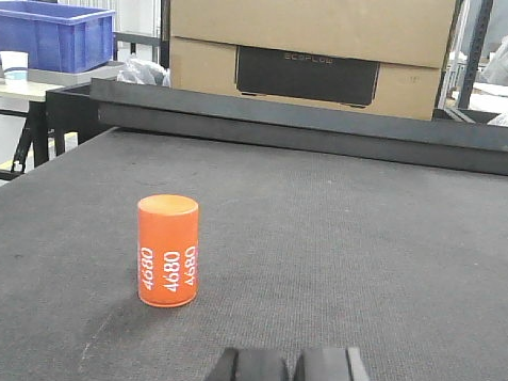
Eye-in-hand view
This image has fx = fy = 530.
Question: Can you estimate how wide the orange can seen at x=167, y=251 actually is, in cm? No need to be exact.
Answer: 4

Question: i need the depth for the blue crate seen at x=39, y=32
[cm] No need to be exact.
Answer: 150

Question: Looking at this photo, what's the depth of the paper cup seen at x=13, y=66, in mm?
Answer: 1455

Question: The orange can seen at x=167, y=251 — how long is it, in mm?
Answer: 89

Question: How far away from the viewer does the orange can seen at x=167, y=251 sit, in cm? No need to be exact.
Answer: 40

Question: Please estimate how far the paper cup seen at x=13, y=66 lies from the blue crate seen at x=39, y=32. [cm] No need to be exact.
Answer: 13

